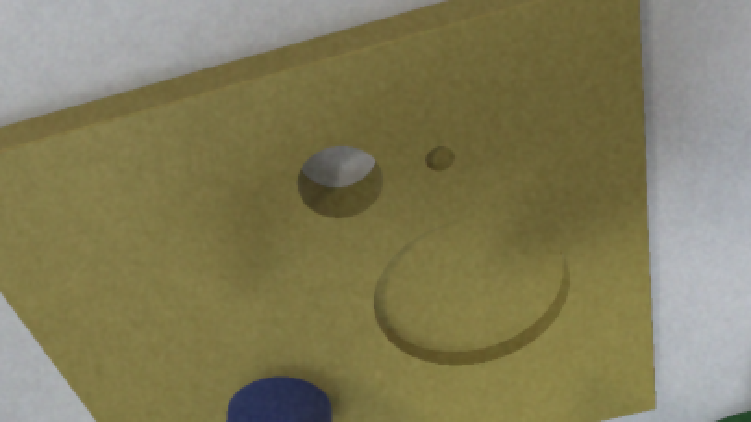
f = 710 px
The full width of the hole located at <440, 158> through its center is 0.6 cm.
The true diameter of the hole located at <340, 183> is 1.9 cm.
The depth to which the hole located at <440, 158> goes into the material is 0.3 cm.
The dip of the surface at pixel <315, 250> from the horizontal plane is 0 deg.
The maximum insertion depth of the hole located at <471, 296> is 0.5 cm.
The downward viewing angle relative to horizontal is 54 deg.
